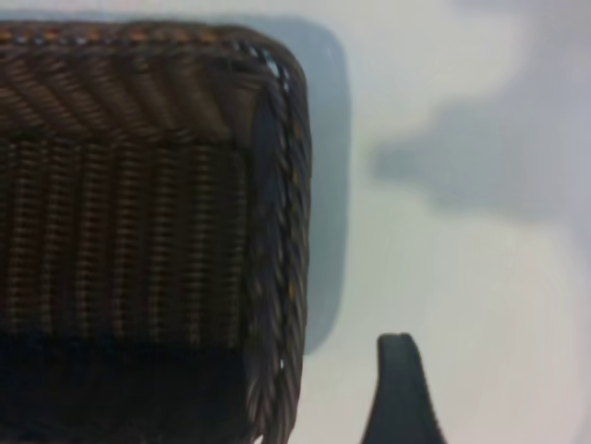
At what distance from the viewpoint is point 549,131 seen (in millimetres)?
331

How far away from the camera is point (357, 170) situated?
33.3 cm

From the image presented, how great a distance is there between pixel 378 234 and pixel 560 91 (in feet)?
0.534

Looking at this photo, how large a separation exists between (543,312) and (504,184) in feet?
0.291

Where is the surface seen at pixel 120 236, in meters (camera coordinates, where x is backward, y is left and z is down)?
(-0.324, 0.121, 0.017)

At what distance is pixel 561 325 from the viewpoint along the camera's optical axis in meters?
0.317

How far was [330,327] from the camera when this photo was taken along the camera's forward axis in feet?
1.053

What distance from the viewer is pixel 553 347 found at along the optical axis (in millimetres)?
315

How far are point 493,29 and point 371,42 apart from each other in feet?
0.287

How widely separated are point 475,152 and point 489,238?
0.197 ft

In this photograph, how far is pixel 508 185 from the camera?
32.8 centimetres

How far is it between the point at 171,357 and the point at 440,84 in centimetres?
26.2

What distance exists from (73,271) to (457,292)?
260 millimetres

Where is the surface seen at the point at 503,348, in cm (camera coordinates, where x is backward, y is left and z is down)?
(-31.6, -13.5, 9.0)

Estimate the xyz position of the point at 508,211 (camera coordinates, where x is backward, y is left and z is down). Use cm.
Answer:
(-32.6, -14.3, 0.0)

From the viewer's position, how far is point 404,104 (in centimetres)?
33.6

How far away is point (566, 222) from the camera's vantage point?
0.323 metres

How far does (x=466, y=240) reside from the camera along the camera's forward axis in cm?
32.5
